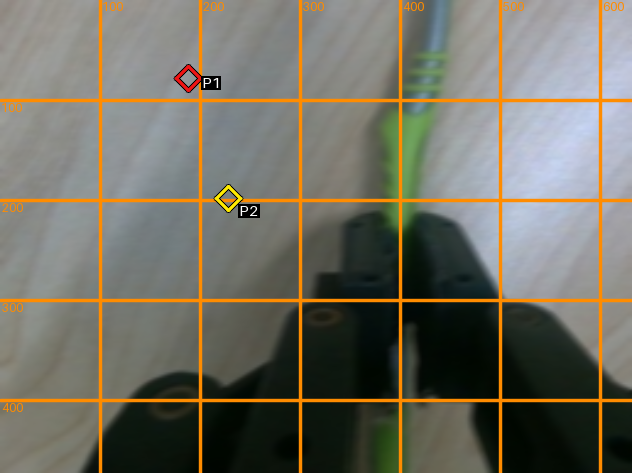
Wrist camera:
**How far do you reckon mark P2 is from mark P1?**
That's roughly 0.031 m.

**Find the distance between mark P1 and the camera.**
About 0.108 m.

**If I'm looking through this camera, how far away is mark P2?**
Maybe 0.111 m.

